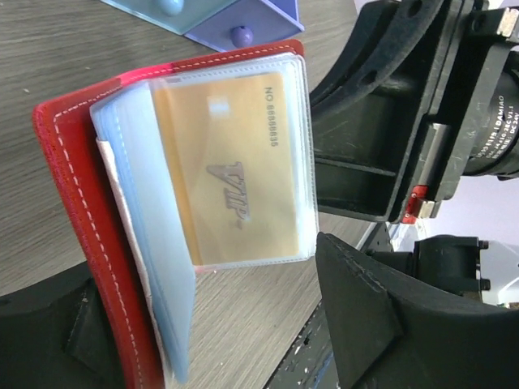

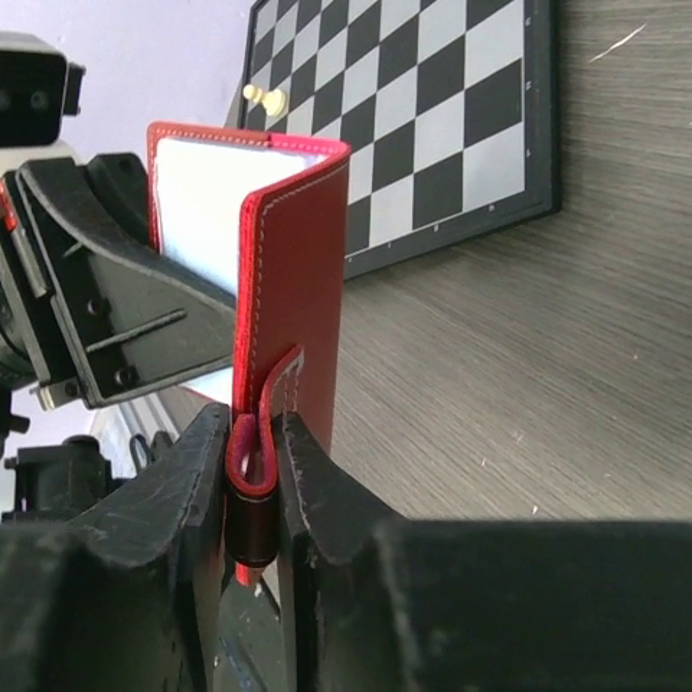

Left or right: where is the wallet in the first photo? left
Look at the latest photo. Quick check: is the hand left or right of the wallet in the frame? right
